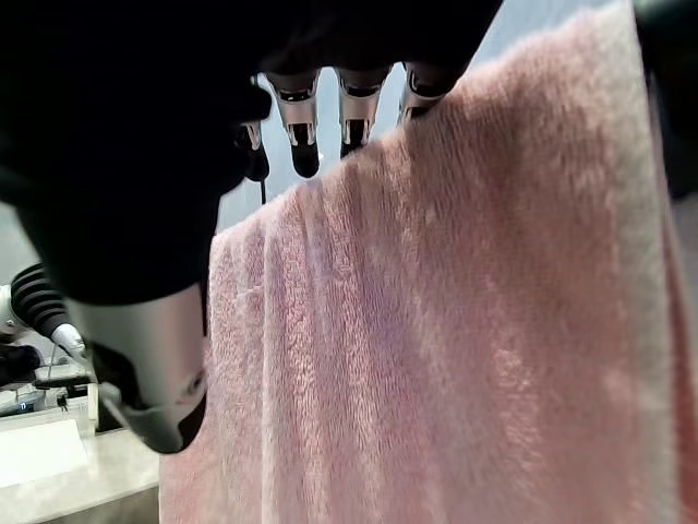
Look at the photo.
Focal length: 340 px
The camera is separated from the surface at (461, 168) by 14.0 cm.
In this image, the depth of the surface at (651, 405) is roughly 11.2 cm.
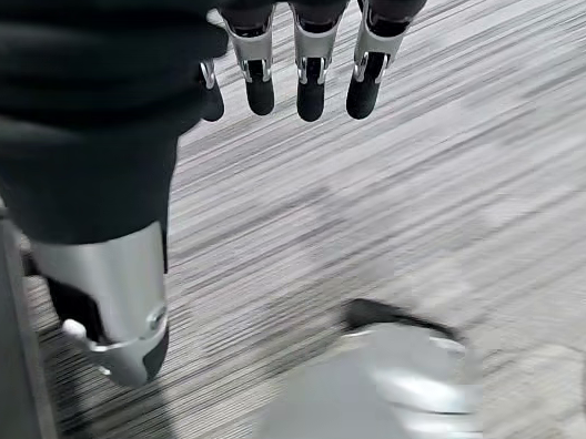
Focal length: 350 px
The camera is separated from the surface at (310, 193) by 65.9 cm.
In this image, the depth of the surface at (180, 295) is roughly 62.7 cm.
